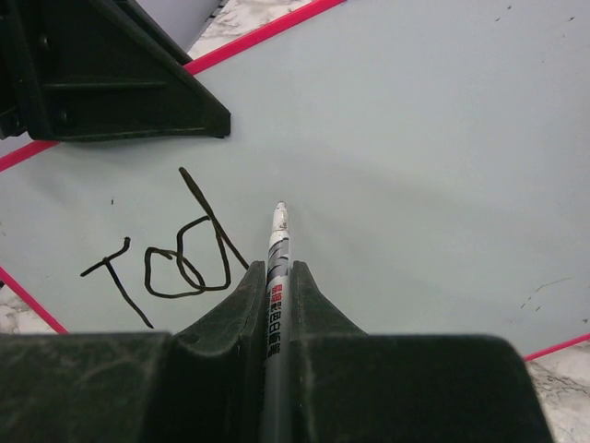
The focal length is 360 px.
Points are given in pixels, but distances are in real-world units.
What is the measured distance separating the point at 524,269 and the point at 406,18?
182mm

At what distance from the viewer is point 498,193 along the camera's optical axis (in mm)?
214

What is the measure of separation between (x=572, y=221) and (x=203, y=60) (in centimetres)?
23.9

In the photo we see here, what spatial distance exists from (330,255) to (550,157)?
0.454ft

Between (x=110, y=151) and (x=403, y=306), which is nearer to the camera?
(x=110, y=151)

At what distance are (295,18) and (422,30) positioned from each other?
2.38 inches

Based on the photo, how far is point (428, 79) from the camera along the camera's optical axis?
0.181 m

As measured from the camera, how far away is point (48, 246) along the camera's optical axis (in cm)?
20.9

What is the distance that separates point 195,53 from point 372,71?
57.4 centimetres

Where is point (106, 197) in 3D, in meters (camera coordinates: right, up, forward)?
(-0.105, 0.015, 0.198)

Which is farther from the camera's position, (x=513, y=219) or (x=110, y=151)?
(x=513, y=219)

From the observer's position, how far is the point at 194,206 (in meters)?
0.201

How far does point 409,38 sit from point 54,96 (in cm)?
16.4

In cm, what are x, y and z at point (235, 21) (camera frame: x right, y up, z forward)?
(-11.4, 37.2, 66.2)

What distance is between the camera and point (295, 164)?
0.633ft

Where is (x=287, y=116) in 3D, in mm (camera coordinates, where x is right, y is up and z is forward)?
(-5, 54, 182)

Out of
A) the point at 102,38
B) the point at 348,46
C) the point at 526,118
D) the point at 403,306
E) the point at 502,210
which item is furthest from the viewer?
the point at 403,306

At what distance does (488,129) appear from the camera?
0.195m

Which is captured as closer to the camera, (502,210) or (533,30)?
(533,30)

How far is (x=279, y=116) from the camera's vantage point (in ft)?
0.597

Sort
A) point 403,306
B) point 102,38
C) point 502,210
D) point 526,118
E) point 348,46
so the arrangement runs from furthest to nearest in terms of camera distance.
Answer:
point 403,306
point 502,210
point 526,118
point 348,46
point 102,38

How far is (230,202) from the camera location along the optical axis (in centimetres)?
20.1

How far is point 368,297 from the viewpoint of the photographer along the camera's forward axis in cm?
24.3
